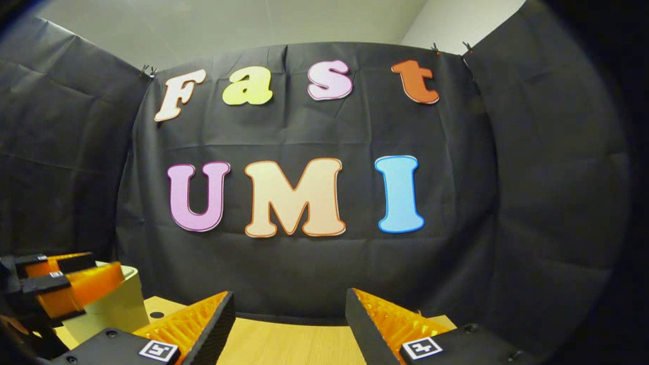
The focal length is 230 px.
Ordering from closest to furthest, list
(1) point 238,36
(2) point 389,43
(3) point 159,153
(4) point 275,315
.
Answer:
(4) point 275,315 < (3) point 159,153 < (2) point 389,43 < (1) point 238,36

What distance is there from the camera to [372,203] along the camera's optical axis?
2.625ft

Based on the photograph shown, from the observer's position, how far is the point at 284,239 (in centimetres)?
77.8

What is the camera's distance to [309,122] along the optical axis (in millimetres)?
887

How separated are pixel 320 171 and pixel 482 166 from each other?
0.690 metres

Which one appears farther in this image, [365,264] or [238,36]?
[238,36]

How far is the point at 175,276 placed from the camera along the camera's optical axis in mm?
748

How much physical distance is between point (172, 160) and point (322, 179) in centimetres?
65.4

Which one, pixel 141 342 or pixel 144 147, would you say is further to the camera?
pixel 144 147

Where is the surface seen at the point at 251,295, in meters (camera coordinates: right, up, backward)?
(-0.264, -0.476, -0.747)

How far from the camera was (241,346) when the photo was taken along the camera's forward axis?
45.7 centimetres

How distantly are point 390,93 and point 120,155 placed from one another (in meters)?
1.332

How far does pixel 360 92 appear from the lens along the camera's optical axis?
92.3cm

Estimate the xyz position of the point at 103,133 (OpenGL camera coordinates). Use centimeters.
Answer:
(-104.0, 32.7, -72.6)

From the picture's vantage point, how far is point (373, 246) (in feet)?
2.519

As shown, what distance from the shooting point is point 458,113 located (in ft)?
2.928

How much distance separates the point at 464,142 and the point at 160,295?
5.074ft

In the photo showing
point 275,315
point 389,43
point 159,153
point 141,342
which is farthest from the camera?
point 389,43

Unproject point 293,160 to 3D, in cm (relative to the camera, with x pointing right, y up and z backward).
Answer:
(-11.0, 9.3, -84.5)

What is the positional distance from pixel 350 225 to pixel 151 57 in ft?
7.201

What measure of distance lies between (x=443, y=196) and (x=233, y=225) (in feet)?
2.604

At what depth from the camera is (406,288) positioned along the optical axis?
0.748 m

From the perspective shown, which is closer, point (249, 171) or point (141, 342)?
point (141, 342)
